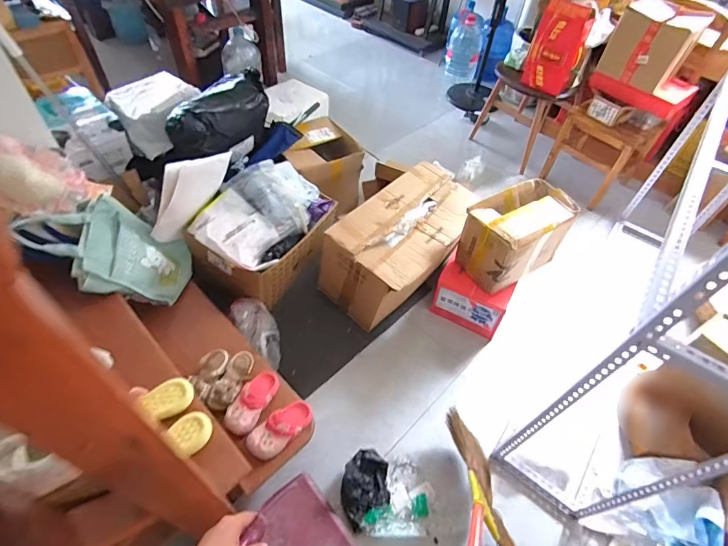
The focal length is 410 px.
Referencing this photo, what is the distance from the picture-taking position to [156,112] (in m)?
1.774

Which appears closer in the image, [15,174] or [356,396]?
[15,174]

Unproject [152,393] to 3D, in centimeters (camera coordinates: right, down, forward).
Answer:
(-55.4, 31.5, 109.4)

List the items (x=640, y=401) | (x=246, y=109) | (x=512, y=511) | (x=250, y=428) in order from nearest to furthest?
(x=250, y=428) < (x=512, y=511) < (x=640, y=401) < (x=246, y=109)

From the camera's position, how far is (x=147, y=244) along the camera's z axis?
4.876 feet

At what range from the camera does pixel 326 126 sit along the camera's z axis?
6.543 feet

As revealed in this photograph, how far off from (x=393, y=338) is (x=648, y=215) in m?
1.552

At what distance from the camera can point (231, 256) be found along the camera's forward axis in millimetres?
1469

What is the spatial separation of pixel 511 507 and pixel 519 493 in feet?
0.173

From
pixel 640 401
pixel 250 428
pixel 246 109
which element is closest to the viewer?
pixel 250 428

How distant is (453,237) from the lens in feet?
5.288

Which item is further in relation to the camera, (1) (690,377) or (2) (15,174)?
(1) (690,377)

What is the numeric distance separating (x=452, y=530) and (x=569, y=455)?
504 mm

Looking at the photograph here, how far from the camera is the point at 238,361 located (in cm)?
135.4

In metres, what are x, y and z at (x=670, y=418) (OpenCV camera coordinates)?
(1.069, 0.509, 1.424)

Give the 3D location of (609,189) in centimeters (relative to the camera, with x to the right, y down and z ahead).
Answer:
(136.6, -46.5, 227.1)

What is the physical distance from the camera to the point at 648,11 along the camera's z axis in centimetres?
177.1

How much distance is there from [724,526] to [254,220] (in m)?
1.769

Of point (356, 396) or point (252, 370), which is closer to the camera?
point (252, 370)

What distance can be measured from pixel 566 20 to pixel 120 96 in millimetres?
2065

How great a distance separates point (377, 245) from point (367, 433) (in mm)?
678

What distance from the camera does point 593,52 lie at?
85.47 inches

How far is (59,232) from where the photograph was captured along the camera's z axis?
4.340 feet
